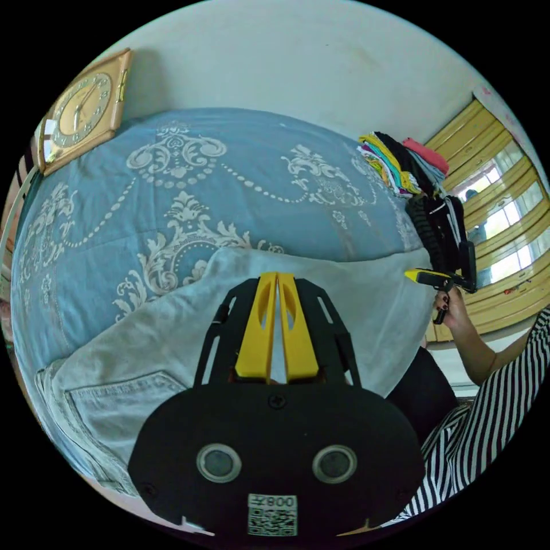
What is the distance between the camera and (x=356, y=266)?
338mm

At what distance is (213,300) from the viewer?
21.5cm

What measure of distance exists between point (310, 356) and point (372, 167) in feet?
3.468

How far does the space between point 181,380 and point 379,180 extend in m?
1.044

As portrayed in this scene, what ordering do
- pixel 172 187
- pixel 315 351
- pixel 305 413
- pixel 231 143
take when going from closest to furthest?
pixel 305 413, pixel 315 351, pixel 172 187, pixel 231 143

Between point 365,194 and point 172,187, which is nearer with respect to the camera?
point 172,187

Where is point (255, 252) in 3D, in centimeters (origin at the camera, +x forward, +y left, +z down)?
(24.3, 3.5, -4.0)

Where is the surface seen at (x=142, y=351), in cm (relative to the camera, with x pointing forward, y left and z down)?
(14.8, 17.2, 9.2)

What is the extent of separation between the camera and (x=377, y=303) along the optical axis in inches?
12.49

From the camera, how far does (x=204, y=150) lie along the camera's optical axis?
1.025ft

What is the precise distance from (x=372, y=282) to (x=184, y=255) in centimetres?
38.2

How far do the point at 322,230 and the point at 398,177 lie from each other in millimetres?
701

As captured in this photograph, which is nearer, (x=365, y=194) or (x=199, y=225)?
(x=199, y=225)

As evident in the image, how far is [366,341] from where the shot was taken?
10.97 inches

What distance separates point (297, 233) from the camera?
331 mm

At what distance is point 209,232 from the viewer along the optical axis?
263mm

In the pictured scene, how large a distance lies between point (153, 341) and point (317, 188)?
1.651 ft

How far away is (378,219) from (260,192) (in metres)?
0.436

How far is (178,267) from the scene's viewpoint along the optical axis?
226 mm

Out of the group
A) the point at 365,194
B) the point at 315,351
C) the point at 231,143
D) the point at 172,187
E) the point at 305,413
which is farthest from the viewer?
the point at 365,194

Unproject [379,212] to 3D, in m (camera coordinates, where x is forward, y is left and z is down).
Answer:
(0.515, -0.388, -0.255)

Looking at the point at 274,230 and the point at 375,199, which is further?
the point at 375,199

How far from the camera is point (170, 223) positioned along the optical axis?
0.239 metres
